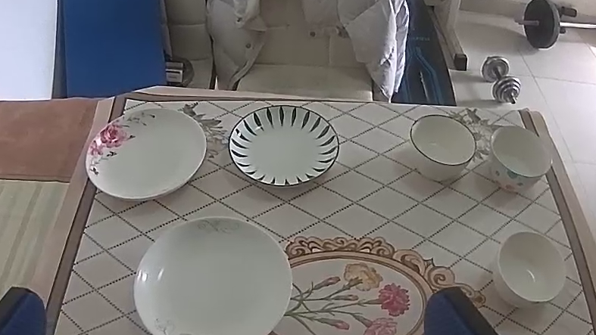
pixel of the plain white bowl: 530,267
flower medallion (x, y): 344,299
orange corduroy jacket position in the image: Not in the image
dark-rimmed bowl pixel: 443,146
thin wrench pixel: Thin wrench not found
